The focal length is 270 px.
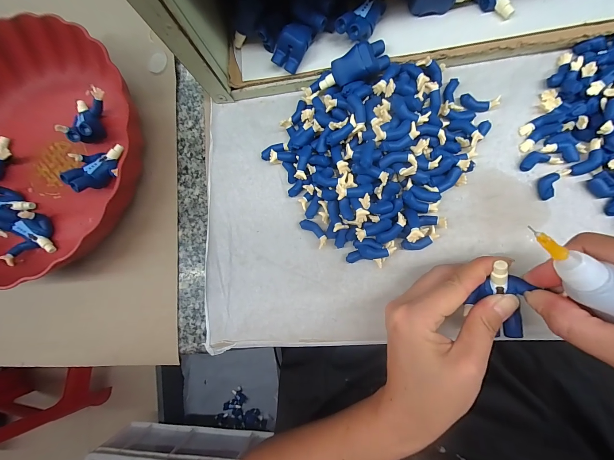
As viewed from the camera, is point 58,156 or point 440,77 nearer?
point 440,77

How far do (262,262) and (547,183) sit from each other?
239 mm

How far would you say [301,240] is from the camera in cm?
24.1

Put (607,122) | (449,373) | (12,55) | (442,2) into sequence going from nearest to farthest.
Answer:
(449,373), (607,122), (442,2), (12,55)

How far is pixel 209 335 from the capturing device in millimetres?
242

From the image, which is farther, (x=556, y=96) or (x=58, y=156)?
(x=58, y=156)

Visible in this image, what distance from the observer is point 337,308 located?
233 millimetres

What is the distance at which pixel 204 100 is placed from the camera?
10.54 inches

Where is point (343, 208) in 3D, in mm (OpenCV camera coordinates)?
(29, -17, 217)

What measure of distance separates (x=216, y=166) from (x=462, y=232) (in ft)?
0.730

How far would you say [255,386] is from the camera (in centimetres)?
94.9

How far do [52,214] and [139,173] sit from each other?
0.112 meters

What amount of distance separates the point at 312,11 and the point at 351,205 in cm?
15.8

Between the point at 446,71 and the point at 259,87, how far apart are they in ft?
0.543

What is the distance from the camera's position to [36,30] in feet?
0.836

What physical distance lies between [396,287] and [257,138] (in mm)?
183

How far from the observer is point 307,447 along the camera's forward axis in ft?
0.742

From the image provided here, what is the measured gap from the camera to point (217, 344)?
24.0 centimetres

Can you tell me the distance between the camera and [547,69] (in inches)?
8.82

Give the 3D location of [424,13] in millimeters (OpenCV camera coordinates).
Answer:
(97, -179, 225)

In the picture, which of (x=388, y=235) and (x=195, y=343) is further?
(x=195, y=343)

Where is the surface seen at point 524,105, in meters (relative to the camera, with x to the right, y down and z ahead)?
(0.180, -0.103, 0.226)

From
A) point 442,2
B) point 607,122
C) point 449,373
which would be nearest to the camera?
point 449,373
